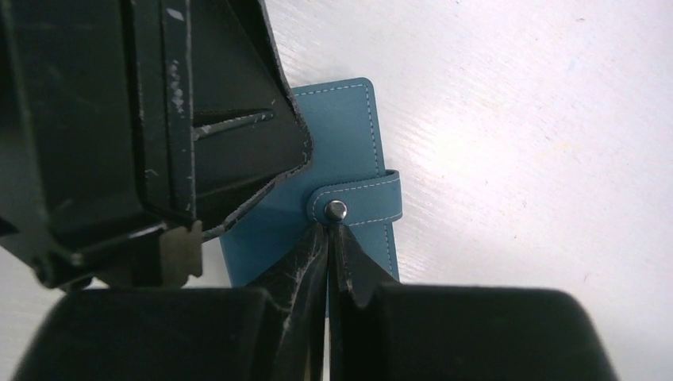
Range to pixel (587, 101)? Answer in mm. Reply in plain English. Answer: From the viewpoint of this photo, pixel (587, 101) is 188 mm away.
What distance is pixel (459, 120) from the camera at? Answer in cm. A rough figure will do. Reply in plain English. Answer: The range from the camera to pixel (459, 120) is 17 cm.
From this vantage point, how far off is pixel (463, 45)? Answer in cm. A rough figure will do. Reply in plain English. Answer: Measured from the camera, pixel (463, 45) is 16 cm away.
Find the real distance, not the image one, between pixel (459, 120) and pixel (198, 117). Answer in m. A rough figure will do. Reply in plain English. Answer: The 3D distance between pixel (459, 120) and pixel (198, 117) comes to 0.13 m.
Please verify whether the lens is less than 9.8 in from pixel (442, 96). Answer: yes
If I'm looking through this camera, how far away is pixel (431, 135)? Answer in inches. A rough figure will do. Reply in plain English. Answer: From the lens, pixel (431, 135) is about 7 in away.
